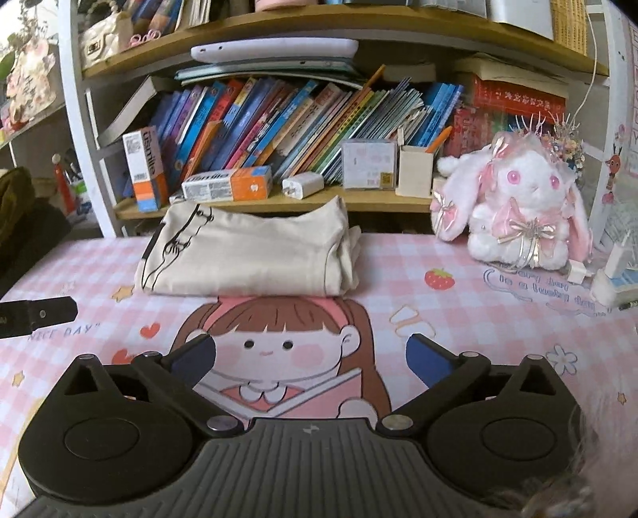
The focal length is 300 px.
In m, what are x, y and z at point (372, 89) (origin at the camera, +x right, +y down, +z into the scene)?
(0.098, -0.284, 0.408)

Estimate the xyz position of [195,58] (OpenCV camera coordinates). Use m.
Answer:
(-0.147, -0.266, 0.291)

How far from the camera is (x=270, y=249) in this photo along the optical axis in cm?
31.3

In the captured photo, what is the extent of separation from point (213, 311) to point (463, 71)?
0.526m

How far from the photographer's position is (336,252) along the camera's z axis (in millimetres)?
299

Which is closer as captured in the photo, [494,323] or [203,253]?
[494,323]

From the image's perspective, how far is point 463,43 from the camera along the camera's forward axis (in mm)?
329

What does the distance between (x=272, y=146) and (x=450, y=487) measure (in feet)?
1.600

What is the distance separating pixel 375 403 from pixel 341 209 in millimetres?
227

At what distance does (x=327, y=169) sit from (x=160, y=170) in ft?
0.951

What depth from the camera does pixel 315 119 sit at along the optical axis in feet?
1.406

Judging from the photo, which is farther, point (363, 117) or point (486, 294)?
point (363, 117)

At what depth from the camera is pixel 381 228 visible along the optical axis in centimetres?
45.1

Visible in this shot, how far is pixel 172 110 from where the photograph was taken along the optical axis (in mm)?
430

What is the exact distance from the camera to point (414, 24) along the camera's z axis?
29.1cm

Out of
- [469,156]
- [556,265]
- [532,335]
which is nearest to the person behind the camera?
[532,335]

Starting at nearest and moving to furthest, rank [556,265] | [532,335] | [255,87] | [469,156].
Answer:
[532,335]
[556,265]
[469,156]
[255,87]

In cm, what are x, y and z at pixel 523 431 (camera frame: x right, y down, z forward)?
(4.6, 3.5, 4.4)

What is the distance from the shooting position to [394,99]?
390 millimetres

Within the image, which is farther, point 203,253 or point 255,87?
point 255,87

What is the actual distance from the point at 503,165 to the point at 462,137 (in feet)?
0.391

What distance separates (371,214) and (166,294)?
31.4cm

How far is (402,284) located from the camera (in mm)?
322
